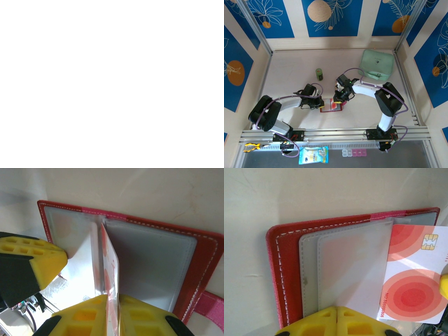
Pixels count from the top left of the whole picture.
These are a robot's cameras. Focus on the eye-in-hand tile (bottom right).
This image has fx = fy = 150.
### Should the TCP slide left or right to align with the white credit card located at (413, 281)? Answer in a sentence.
To grasp the white credit card located at (413, 281), the jaws have to slide right.

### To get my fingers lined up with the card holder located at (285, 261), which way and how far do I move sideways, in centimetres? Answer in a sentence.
The lateral offset of the card holder located at (285, 261) from the gripper fingertips is 2.1 centimetres left.

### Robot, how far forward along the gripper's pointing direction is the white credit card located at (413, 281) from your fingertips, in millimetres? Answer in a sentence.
Projected onto the approach axis, the distance from the fingertips to the white credit card located at (413, 281) comes to 29 millimetres.

